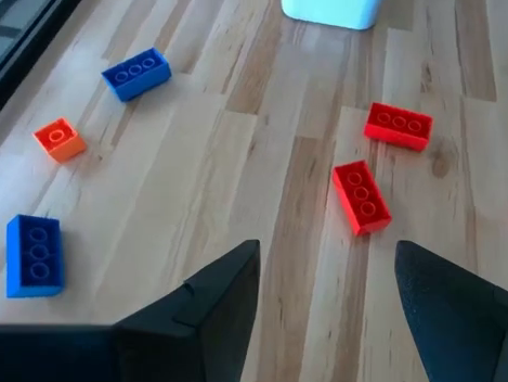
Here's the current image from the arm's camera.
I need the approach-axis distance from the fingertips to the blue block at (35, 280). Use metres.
0.135
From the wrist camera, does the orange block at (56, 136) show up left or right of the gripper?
left
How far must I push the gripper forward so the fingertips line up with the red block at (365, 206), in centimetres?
19.7
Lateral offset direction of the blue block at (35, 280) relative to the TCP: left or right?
left
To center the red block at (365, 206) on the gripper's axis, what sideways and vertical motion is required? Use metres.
right 0.047 / down 0.060
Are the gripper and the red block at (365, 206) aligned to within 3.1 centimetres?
no
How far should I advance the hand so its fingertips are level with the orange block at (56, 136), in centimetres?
24.0
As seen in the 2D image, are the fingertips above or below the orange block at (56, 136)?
below
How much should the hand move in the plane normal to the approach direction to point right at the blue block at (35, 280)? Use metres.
left 0.218 / down 0.098
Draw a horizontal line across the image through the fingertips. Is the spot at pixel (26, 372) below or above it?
below
